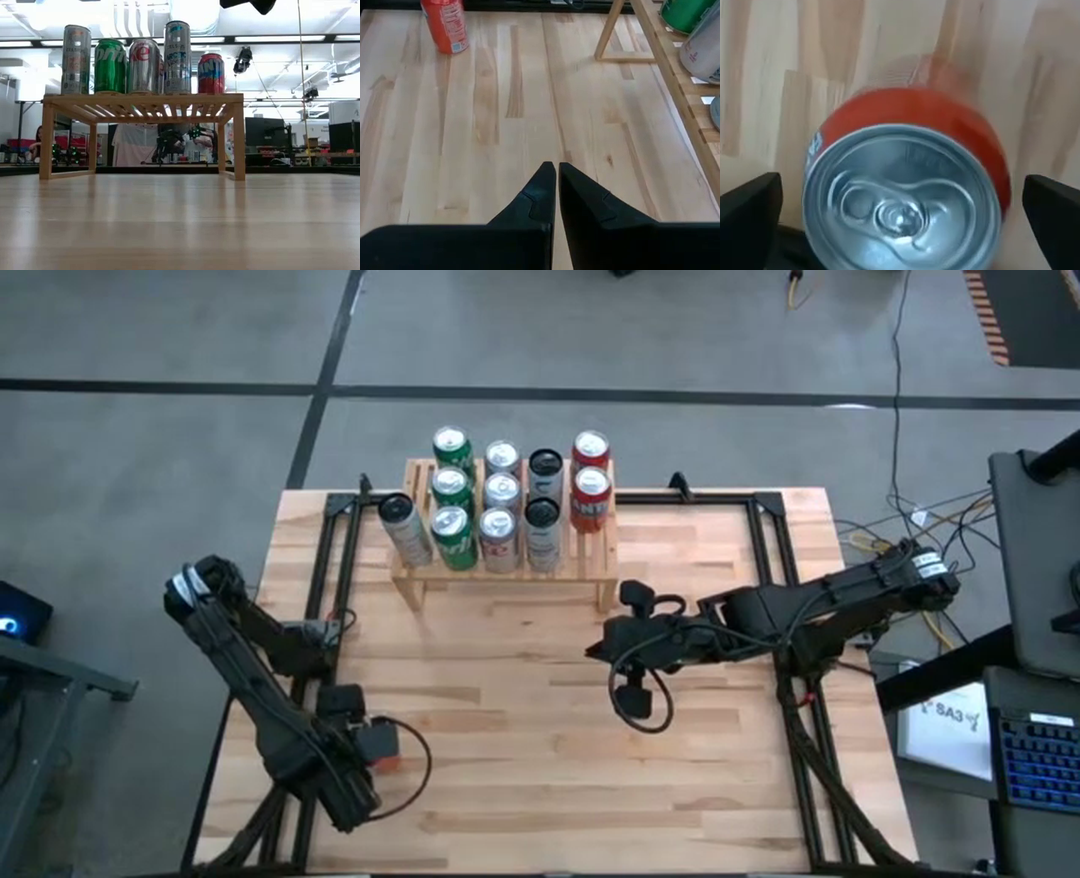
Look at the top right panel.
Estimate the left/right move needed to align the gripper with the red can at (x=903, y=204). I need it in mm. Return JSON. Use signs: + is left.
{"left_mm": 2}
